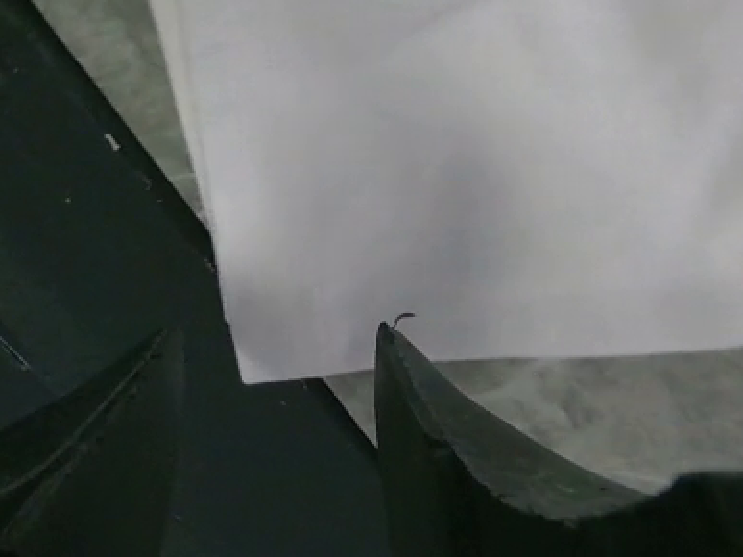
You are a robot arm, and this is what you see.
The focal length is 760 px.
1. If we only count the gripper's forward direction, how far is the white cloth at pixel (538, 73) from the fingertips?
46 millimetres
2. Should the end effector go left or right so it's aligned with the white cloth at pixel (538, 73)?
right
